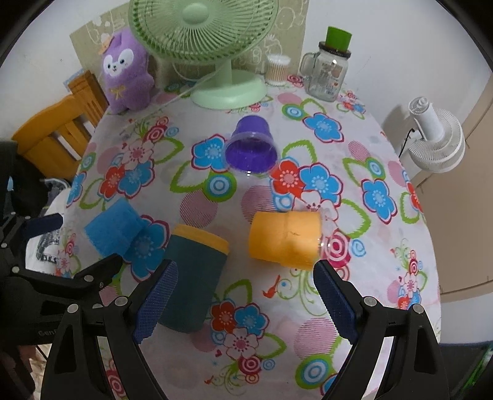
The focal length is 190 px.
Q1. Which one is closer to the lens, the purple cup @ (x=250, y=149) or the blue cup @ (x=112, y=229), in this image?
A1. That would be the blue cup.

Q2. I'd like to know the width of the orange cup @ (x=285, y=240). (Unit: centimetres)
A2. Somewhere near 7.2 centimetres.

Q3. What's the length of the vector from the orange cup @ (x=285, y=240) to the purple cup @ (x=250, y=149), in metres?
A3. Around 0.171 metres, point to point.

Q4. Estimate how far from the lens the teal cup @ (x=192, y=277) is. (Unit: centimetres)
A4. It's roughly 17.2 centimetres from the lens.

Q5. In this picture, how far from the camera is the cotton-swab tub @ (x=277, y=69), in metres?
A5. Maybe 0.347 metres.

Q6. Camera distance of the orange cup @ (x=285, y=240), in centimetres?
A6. The depth is 18.0 centimetres.

